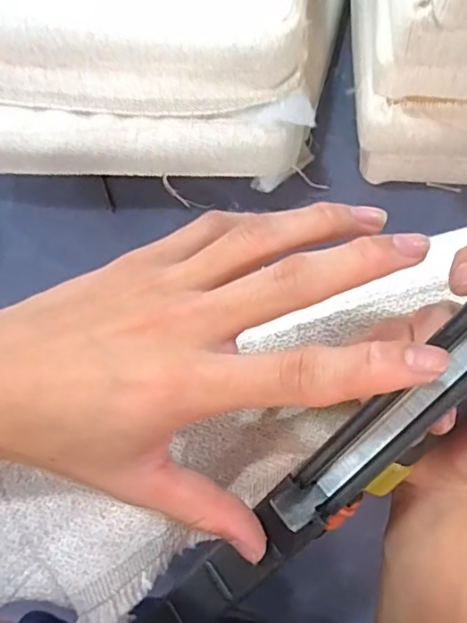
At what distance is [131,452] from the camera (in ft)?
0.731

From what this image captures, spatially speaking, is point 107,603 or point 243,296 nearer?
point 243,296

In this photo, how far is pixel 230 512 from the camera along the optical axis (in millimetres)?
240

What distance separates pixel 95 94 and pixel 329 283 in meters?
0.594

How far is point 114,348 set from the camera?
0.217 metres

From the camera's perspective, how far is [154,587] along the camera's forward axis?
11.75 inches

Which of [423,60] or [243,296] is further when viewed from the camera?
[423,60]

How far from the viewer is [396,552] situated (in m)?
0.329

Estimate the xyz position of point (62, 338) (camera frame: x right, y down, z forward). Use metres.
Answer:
(-0.065, 0.011, 0.224)

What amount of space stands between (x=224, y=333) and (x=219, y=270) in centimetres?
2.7

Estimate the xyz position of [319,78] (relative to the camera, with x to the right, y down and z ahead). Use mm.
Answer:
(128, -343, 845)

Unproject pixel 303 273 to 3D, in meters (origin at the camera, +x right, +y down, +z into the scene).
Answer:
(0.026, -0.014, 0.209)

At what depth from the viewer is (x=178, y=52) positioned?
25.85 inches

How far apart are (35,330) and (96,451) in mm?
53

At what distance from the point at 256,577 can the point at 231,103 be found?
1.867 ft

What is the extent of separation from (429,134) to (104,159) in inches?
16.32

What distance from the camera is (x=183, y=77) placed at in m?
0.688

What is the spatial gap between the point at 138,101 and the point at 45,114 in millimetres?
117

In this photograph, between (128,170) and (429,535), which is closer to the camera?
(429,535)

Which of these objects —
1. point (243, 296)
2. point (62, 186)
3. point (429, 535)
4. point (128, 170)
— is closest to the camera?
point (243, 296)

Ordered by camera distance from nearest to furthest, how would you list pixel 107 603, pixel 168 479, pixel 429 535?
1. pixel 168 479
2. pixel 107 603
3. pixel 429 535

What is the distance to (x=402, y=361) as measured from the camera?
18.9 centimetres

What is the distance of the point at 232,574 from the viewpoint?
0.882ft
